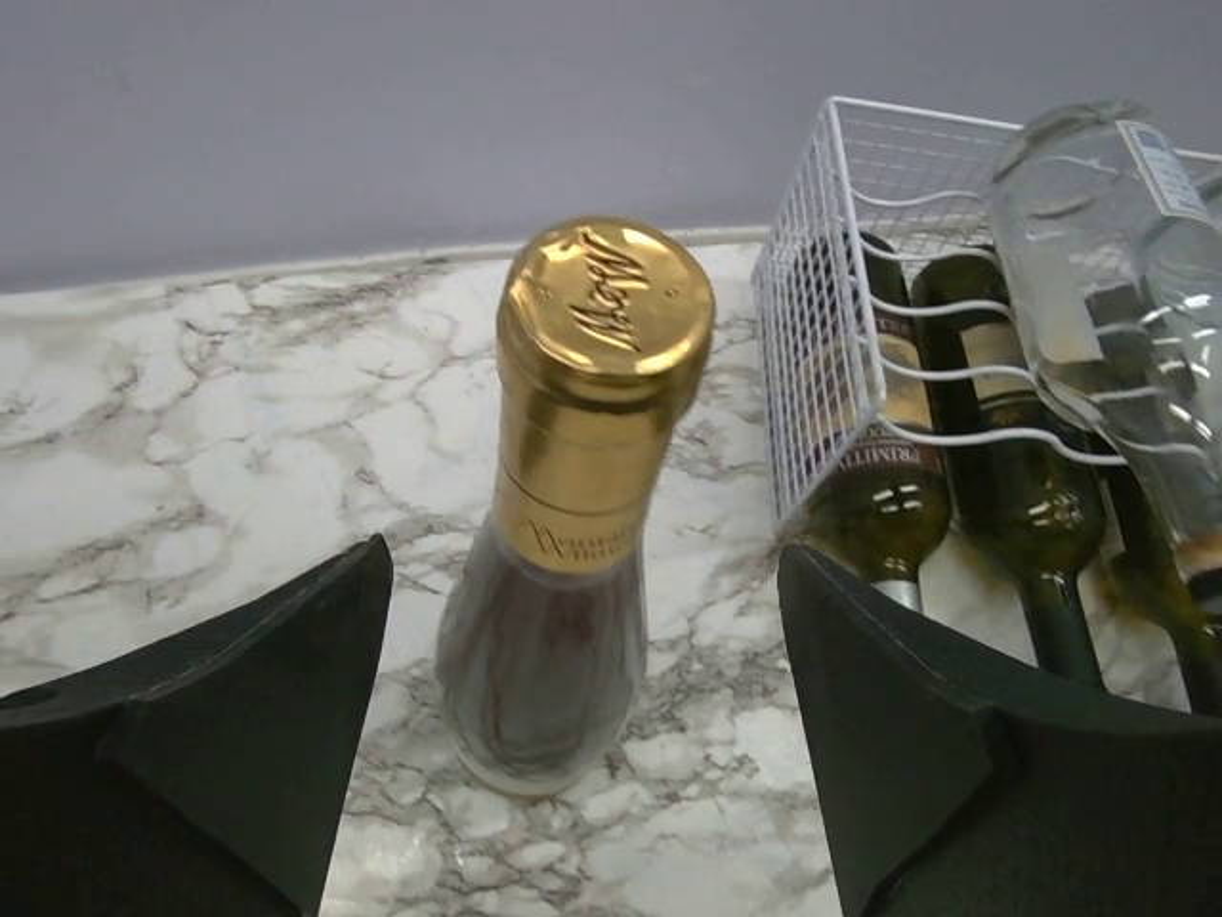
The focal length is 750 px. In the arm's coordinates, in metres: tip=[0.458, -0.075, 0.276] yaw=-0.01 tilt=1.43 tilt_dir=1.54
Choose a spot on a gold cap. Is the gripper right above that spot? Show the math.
Gold cap: pixel (604, 319)
Spot straight below the gripper: (583, 562)
Gap right in the picture ≈ -0.004 m
Gap up in the picture ≈ 0.002 m
Picture right, in the arm's axes = (cos(yaw), sin(yaw)) = (cos(-0.01), sin(-0.01)) = (1.000, -0.010)
Picture up, in the arm's axes = (-sin(yaw), cos(yaw)) = (0.010, 1.000)
Move = gap right · picture right + gap up · picture up = -0.004 · (1.000, -0.010) + 0.002 · (0.010, 1.000) = (-0.004, 0.002) m
Goal = tip + move = (0.458, -0.075) + (-0.004, 0.002) = (0.454, -0.073) m
Length of the move = √((-0.004)² + 0.002²) = 0.004 m
Lined up (within 0.02 m)? 0.004 < 0.02, so yes
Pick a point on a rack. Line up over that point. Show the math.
Rack: pixel (898, 172)
Spot straight below the gripper: (583, 562)
Gap right in the picture ≈ 0.190 m
Gap up in the picture ≈ 0.316 m
Picture right, in the arm's axes = (cos(yaw), sin(yaw)) = (cos(-0.01), sin(-0.01)) = (1.000, -0.010)
Picture up, in the arm's axes = (-sin(yaw), cos(yaw)) = (0.010, 1.000)
Move = gap right · picture right + gap up · picture up = 0.190 · (1.000, -0.010) + 0.316 · (0.010, 1.000) = (0.193, 0.314) m
Goal = tip + move = (0.458, -0.075) + (0.193, 0.314) = (0.651, 0.239) m
Length of the move = √(0.193² + 0.314²) = 0.369 m
Lined up before the move (within 0.02 m)? 0.369 ≥ 0.02, so no
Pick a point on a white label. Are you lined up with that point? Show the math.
White label: pixel (1165, 172)
Spot straight below the gripper: (583, 562)
Gap right in the picture ≈ 0.270 m
Gap up in the picture ≈ 0.234 m
Picture right, in the arm's axes = (cos(yaw), sin(yaw)) = (cos(-0.01), sin(-0.01)) = (1.000, -0.010)
Picture up, in the arm's axes = (-sin(yaw), cos(yaw)) = (0.010, 1.000)
Move = gap right · picture right + gap up · picture up = 0.270 · (1.000, -0.010) + 0.234 · (0.010, 1.000) = (0.272, 0.231) m
Goal = tip + move = (0.458, -0.075) + (0.272, 0.231) = (0.730, 0.156) m
Length of the move = √(0.272² + 0.231²) = 0.357 m
Lined up (within 0.02 m)? 0.357 ≥ 0.02, so no
